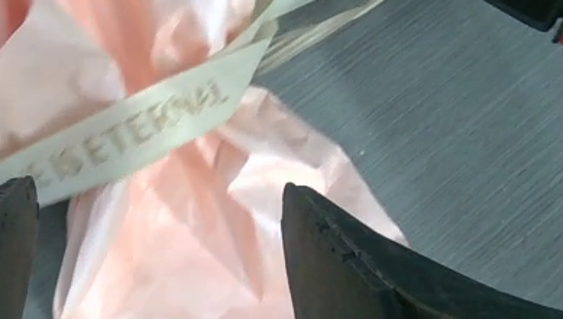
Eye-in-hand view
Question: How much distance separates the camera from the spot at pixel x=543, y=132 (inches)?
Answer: 17.1 inches

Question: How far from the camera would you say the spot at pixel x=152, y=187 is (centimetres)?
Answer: 27.6 centimetres

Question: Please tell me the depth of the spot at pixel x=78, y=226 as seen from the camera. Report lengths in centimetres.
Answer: 23.9 centimetres

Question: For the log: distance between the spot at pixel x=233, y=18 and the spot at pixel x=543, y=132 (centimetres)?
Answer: 25.9 centimetres

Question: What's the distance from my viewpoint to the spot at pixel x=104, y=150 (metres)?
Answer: 0.224 metres

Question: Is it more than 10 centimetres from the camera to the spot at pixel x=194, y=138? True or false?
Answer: true

